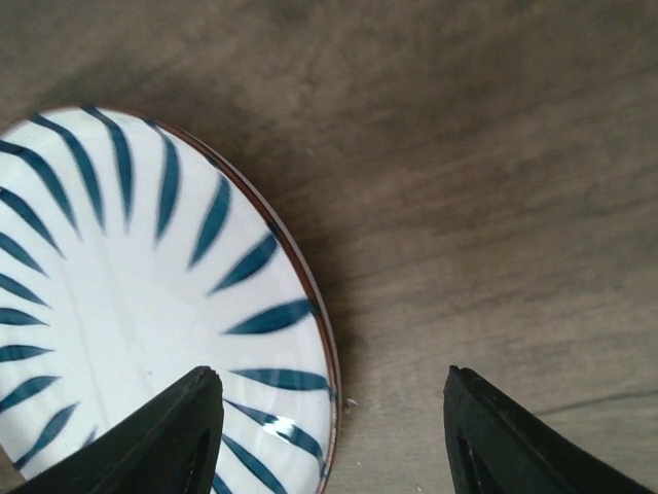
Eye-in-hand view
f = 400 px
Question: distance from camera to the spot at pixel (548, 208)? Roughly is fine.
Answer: 11 centimetres

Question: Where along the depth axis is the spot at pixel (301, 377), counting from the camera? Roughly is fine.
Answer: 14 centimetres

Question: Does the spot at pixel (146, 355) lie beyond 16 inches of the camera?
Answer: No

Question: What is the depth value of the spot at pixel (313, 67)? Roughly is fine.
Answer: 13 centimetres

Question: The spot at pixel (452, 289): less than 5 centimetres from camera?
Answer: No

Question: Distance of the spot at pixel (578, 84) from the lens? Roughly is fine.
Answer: 11 centimetres

